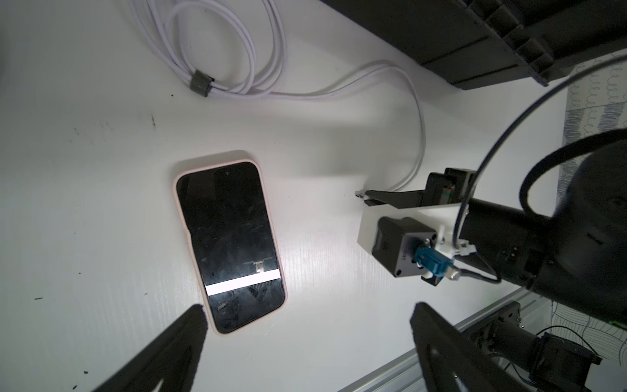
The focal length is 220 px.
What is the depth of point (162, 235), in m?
0.186
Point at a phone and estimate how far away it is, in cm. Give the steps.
Location: (230, 244)
Edge pixels: (213, 168), (250, 322)
Size in the image = sqrt((250 - 213)^2 + (322 - 168)^2) = 158 px
Real size: about 14.5 cm
Distance from the camera = focal length * real size / size in the image = 220 * 14.5 / 158 = 20.2 cm
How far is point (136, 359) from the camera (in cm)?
6.6
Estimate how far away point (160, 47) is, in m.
0.172
